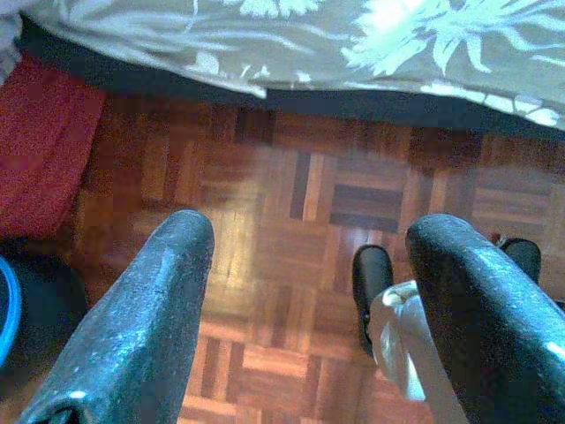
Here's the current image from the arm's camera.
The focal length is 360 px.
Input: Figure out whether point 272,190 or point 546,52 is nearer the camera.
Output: Going with point 546,52.
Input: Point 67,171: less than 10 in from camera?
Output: No
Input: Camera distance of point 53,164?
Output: It's 24.8 in away.
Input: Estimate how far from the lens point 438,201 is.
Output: That's 26.7 in.
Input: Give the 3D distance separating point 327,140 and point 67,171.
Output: Approximately 19.7 in.
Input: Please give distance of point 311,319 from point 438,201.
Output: I'd say 13.2 in.
